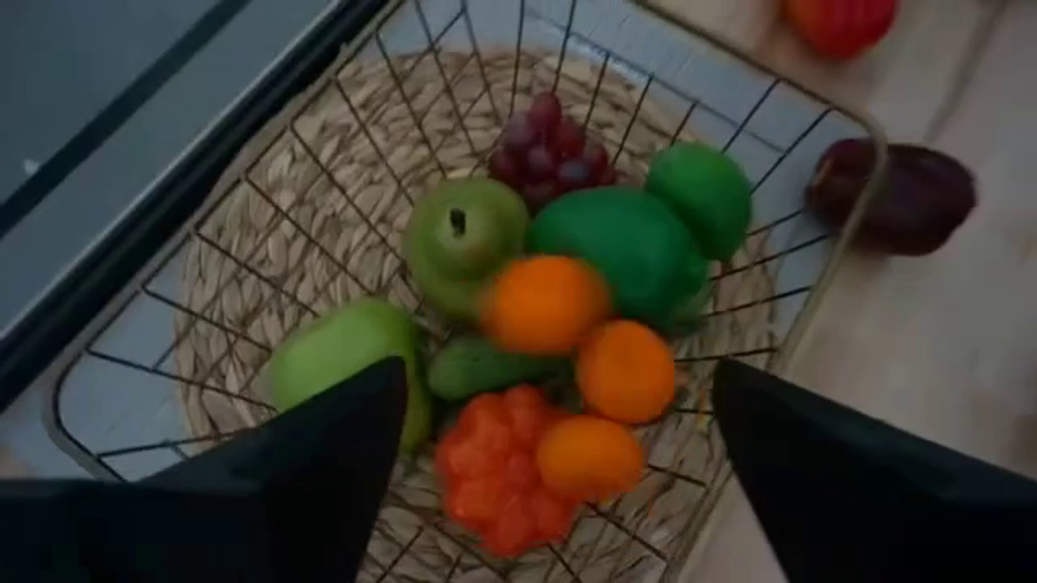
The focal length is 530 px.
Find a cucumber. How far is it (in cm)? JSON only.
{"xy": [473, 370], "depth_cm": 26.3}
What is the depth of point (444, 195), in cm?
25.1
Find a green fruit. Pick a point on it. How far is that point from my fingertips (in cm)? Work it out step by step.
Where the fingertips would meet: at (570, 388), depth ≈ 11.0 cm
Green fruit: at (697, 178), depth ≈ 25.3 cm
Ahead = object depth - fingertip depth = 25.3 - 11.0 = 14.3 cm
Right of the fingertips ≈ 7.5 cm
Down from the fingertips ≈ -7.6 cm
Straight-line distance = sqrt(ahead^2 + right^2 + down^2) = sqrt(14.3^2 + 7.5^2 + (-7.6)^2) = 17.8 cm
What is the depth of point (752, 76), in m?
0.387
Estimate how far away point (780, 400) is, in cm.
8.6
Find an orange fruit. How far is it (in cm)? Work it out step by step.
Location: (624, 358)
Opposite edges: (625, 321), (625, 421)
Span in the image = 421 - 321 = 100 px
Real span ≈ 4.0 cm
Depth = focal length * real span / span in the image = 530 * 4.0 / 100 = 21.2 cm
